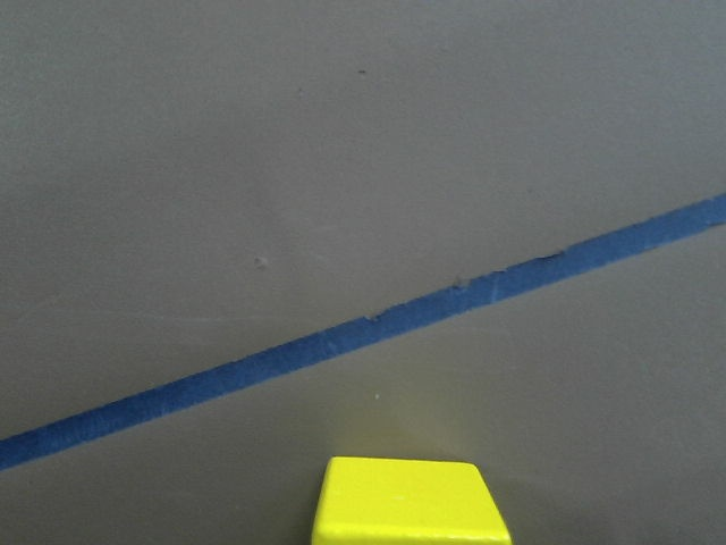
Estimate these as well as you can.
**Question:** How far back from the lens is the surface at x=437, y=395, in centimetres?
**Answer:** approximately 17.5 cm

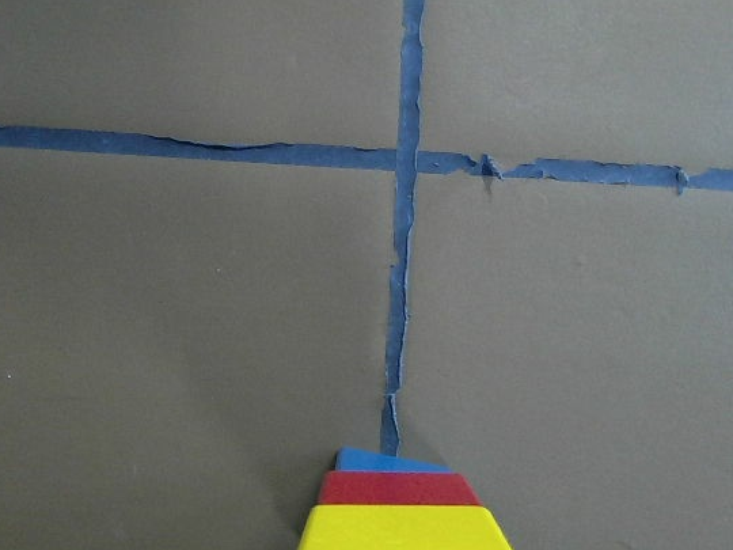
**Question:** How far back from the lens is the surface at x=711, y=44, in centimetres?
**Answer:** approximately 29.0 cm

